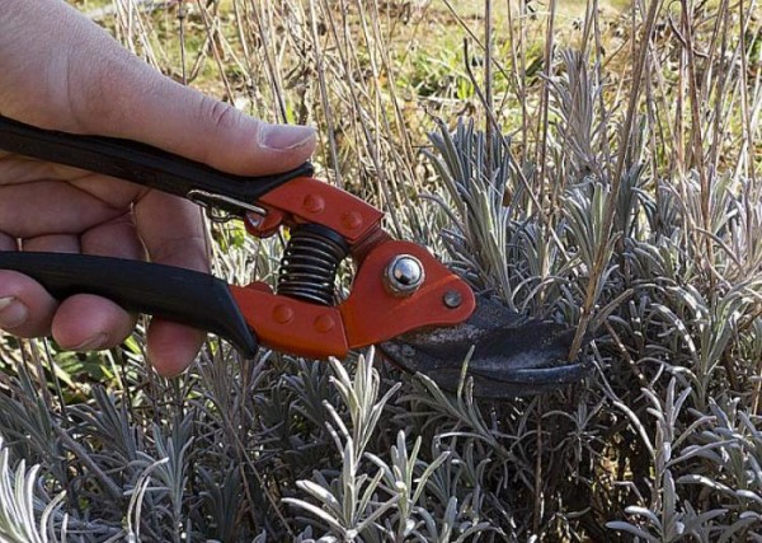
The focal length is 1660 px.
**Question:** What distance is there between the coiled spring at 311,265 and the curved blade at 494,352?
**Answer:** about 5.8 centimeters

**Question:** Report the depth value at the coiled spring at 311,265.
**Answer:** about 46.7 centimeters

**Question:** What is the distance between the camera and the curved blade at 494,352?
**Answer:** about 45.2 centimeters

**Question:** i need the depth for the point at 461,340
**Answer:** about 45.7 centimeters

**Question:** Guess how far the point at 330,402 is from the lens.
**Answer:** about 49.1 centimeters

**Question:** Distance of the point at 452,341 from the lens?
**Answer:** about 45.7 centimeters

